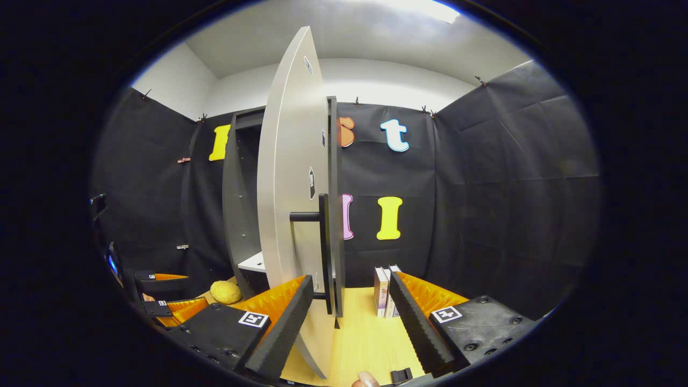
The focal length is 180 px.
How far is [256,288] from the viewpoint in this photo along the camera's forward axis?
57.0 centimetres

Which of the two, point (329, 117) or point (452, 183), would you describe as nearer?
point (329, 117)

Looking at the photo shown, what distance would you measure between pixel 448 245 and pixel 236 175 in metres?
1.19

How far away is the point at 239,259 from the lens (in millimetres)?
510

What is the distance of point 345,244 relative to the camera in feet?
3.30

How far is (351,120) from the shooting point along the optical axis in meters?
1.02

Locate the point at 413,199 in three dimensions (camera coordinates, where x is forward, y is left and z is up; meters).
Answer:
(1.027, -0.426, -0.011)

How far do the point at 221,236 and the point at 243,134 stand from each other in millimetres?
789

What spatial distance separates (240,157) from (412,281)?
0.69m

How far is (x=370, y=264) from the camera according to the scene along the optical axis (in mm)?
1011

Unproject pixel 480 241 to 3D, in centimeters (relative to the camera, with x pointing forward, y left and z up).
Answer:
(69.3, -72.6, -26.8)

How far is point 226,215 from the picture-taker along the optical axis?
0.48 meters

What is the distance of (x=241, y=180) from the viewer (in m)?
0.57

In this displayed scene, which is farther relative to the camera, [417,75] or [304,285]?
[417,75]

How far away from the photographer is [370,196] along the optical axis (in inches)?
40.07

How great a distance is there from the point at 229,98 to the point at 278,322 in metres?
1.71

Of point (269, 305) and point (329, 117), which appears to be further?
point (329, 117)

